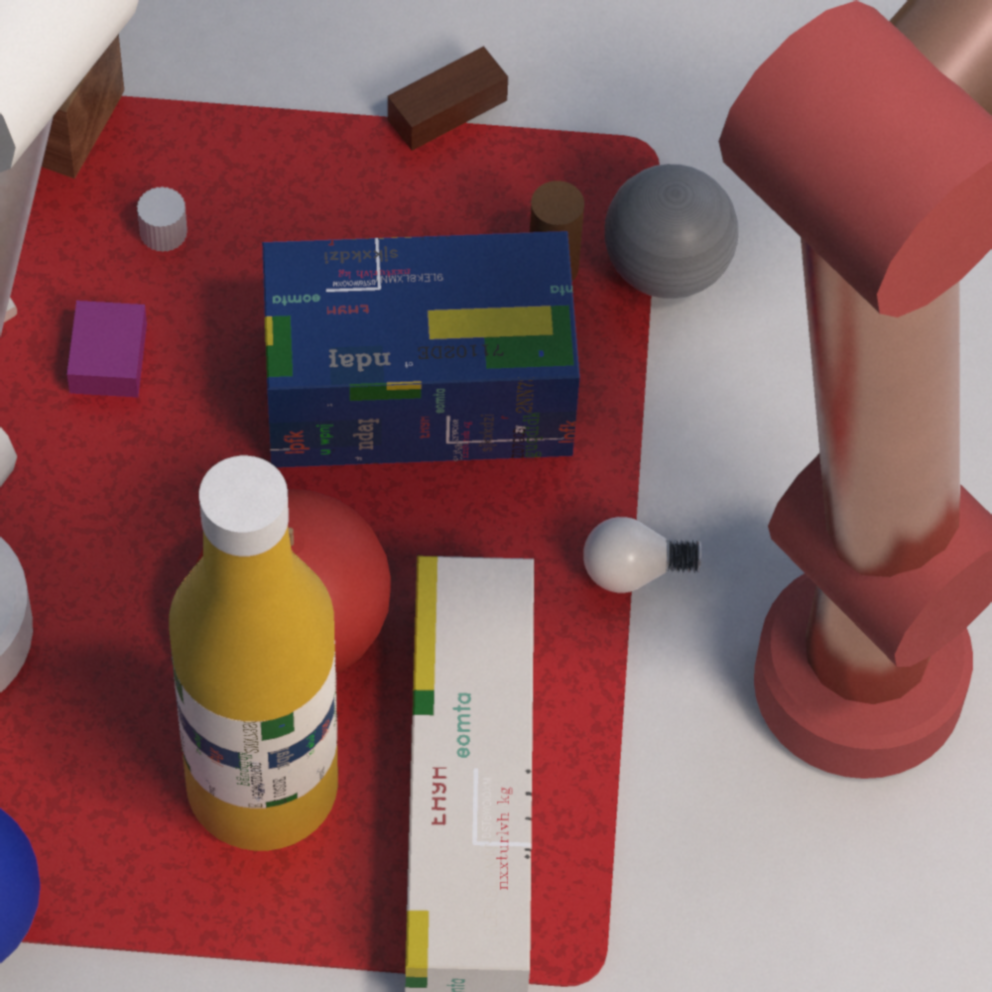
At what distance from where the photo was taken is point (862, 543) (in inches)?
52.79

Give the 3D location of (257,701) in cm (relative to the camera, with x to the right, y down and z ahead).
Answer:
(-8.6, 7.4, 134.6)

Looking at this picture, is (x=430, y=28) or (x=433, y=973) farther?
(x=430, y=28)

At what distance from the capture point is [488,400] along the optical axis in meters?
1.507

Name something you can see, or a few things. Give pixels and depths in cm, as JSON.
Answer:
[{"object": "block", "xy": [447, 98], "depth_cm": 161.7}, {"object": "bottle", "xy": [254, 668], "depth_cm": 133.1}]

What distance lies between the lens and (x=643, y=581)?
150.5cm

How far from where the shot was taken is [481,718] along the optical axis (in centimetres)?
144.8

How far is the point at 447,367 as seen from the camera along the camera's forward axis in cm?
149.6

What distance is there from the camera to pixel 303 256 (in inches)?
59.85

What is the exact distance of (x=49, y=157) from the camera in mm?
1605

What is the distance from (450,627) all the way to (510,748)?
2.26 inches

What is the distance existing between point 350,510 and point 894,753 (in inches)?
9.22

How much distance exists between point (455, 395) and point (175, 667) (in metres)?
0.199

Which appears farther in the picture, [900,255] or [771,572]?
[771,572]

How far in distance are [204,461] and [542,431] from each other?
141 mm

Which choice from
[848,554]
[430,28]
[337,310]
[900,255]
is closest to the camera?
[900,255]

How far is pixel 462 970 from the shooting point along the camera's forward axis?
139.9 cm

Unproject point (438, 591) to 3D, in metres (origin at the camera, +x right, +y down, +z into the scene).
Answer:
(-0.023, 0.038, 1.475)
